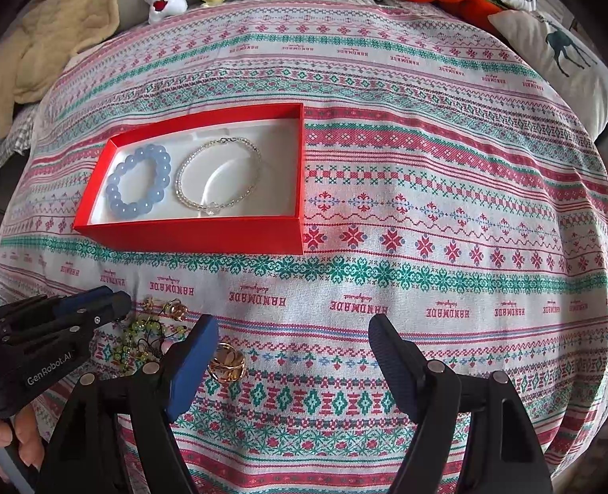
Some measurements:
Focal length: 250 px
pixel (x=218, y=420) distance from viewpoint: 131 mm
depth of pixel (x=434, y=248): 169 mm
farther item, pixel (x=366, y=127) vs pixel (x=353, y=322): pixel (x=366, y=127)
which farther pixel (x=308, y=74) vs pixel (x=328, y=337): pixel (x=308, y=74)
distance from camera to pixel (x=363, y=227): 172 mm
